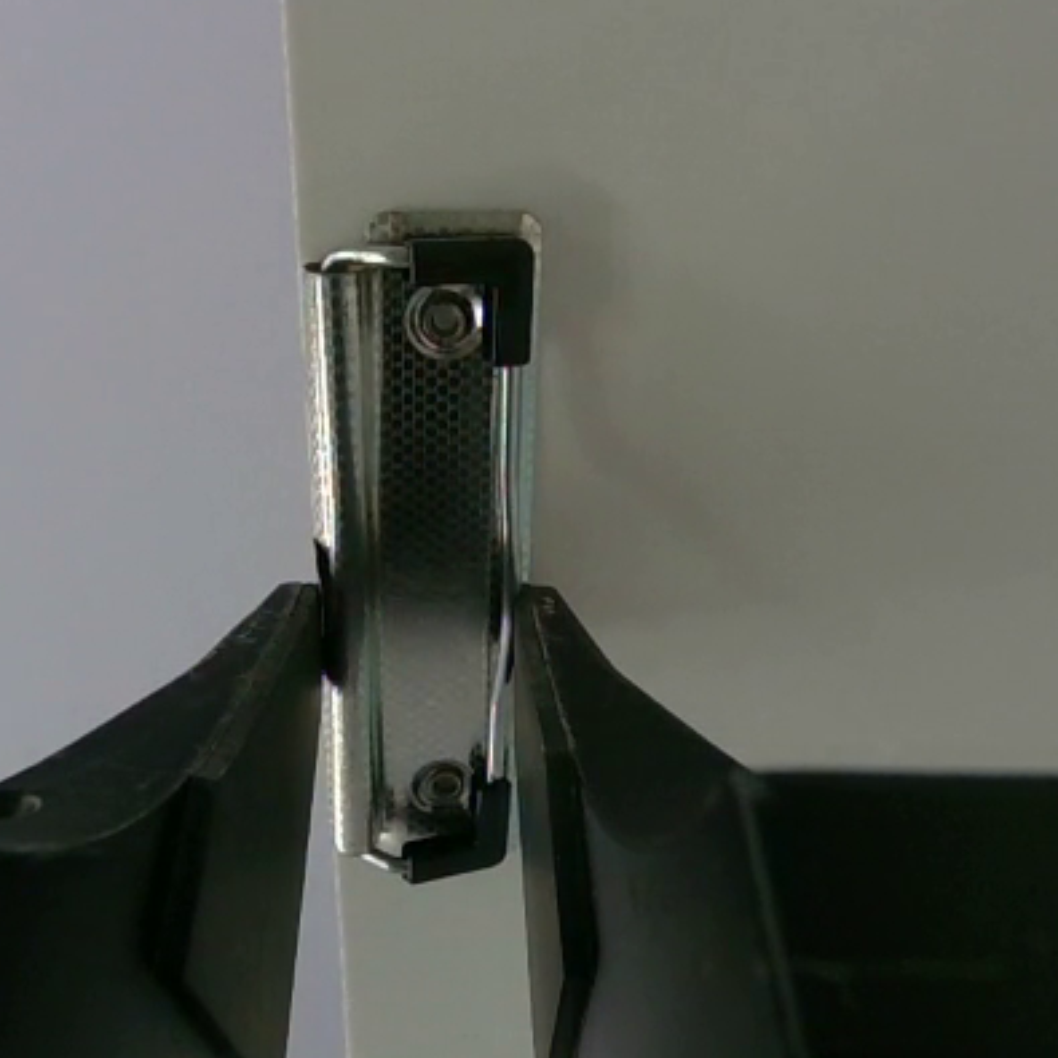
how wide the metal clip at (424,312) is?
2.8 cm

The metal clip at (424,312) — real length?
9.6 cm

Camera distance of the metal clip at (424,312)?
12.5 cm

